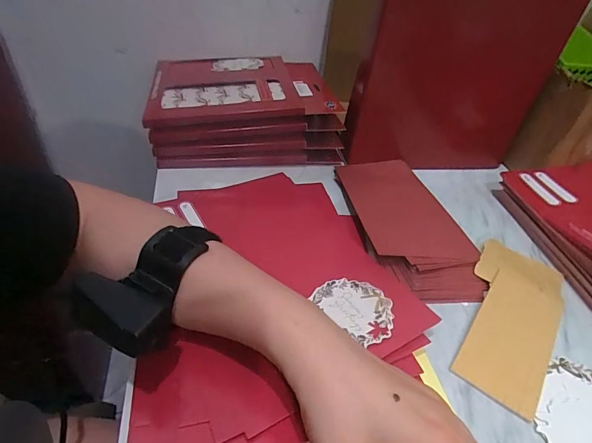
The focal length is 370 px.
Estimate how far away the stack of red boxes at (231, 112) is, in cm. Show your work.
Edge pixels: (142, 115), (343, 110)
True size ≈ 28.0 cm
Size in the image = √((343 - 142)² + (115 - 110)²) = 201 px
Depth = focal length × true size / size in the image = 370 × 28.0 / 201 = 51.5 cm
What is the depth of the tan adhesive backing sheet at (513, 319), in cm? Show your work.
Edge pixels: (527, 256), (491, 398)
True size ≈ 13.2 cm
Size in the image = √((527 - 491)² + (398 - 256)²) = 146 px
Depth = focal length × true size / size in the image = 370 × 13.2 / 146 = 33.5 cm
